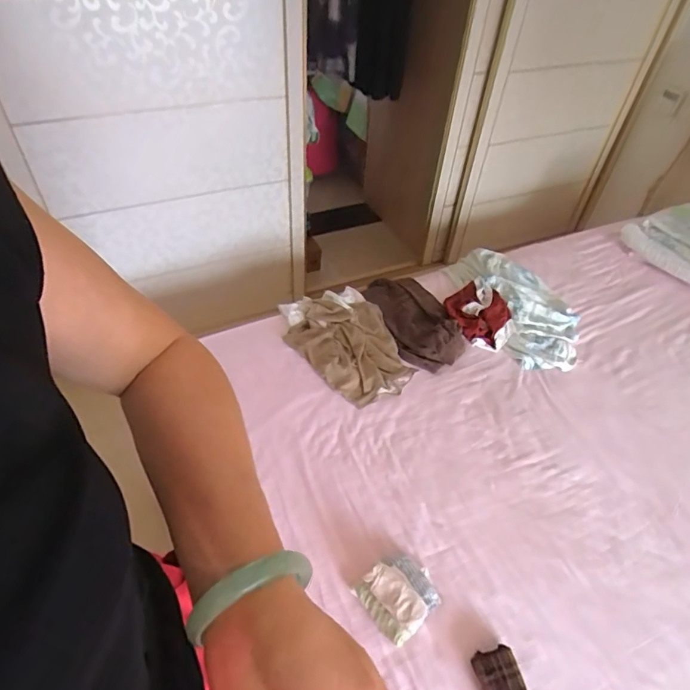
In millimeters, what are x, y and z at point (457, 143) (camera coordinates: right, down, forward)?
(394, -705, 1652)

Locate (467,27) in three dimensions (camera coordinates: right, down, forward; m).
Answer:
(0.341, -0.887, 1.322)

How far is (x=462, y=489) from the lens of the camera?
3.175ft

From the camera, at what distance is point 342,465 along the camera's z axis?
0.980 meters

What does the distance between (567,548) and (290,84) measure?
4.243 ft

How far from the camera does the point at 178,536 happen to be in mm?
265

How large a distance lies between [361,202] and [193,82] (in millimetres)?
1462

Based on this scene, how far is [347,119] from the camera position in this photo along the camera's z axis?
2.310 meters

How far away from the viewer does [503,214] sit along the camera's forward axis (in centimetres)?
212.7

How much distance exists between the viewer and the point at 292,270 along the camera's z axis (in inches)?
66.57

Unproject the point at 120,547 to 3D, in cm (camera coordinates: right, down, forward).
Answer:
(-10.8, 9.8, 22.8)

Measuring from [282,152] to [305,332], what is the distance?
558 mm

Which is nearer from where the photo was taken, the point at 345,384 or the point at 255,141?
the point at 345,384

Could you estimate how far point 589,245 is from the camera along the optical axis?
1633 mm

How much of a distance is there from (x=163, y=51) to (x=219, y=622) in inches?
49.19

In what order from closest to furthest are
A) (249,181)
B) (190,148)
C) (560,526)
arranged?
(560,526) < (190,148) < (249,181)

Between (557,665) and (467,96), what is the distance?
154.4cm

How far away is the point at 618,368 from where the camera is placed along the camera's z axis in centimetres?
123.4

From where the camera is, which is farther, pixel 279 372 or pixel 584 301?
pixel 584 301

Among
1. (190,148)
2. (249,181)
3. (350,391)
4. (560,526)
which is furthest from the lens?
(249,181)

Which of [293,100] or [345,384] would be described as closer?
[345,384]

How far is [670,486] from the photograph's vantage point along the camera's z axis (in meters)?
0.997

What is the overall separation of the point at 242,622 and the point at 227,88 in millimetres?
1291
